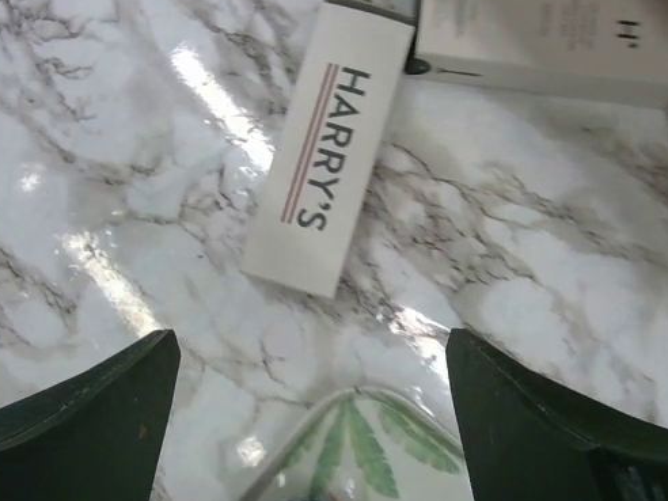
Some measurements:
How far are the spot at (x=196, y=334) and the spot at (x=202, y=132) from each other (centimeters)? Number only.
Answer: 12.8
What's the depth of the spot at (x=611, y=156) in this frame (centimeters)? Number only.
Answer: 34.1
Judging from the image, how far is the spot at (x=611, y=156) from the spot at (x=33, y=46) (centimeters)? Number only.
Answer: 37.9
Estimate how far from the lens the spot at (x=86, y=88) is. Measure in centimeters. Number only.
Answer: 34.5
what depth is the spot at (x=473, y=292) at
Measure in centimeters. Number only.
Answer: 33.3
Compute the depth of the spot at (x=33, y=46) in camera coordinates. Measure in centimeters. Number only.
Answer: 34.8
The spot at (x=473, y=205) to the spot at (x=473, y=292), how far (centimeters)? Number only.
Answer: 5.5
